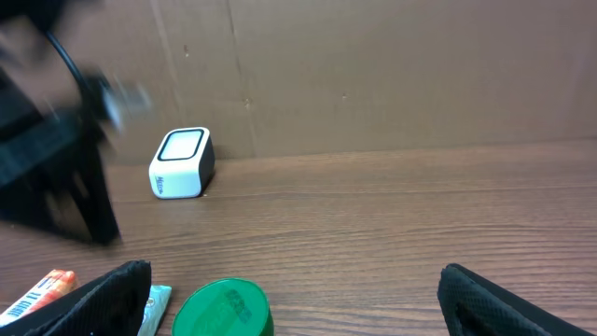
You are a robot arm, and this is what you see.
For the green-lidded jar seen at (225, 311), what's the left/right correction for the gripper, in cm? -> 4.9 cm left
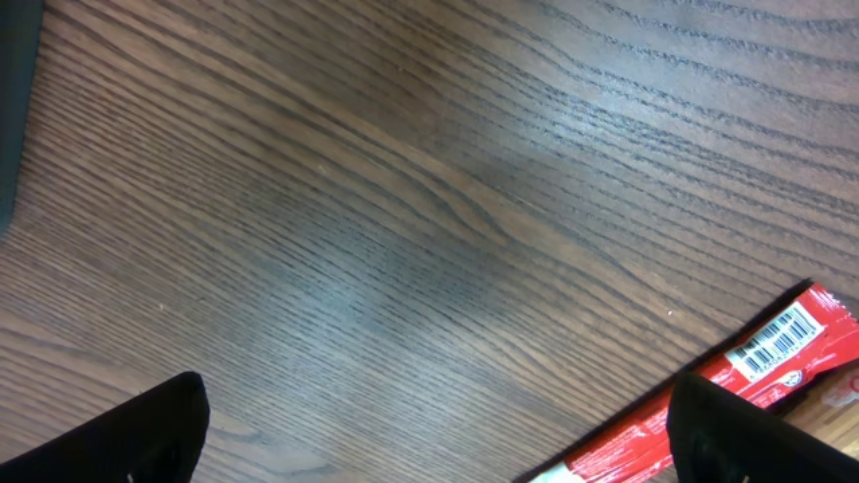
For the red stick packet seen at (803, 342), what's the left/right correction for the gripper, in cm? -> 14.6 cm right
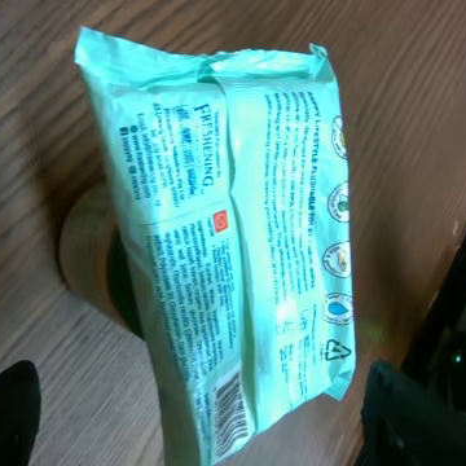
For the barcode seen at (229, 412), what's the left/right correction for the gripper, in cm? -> 1.1 cm right
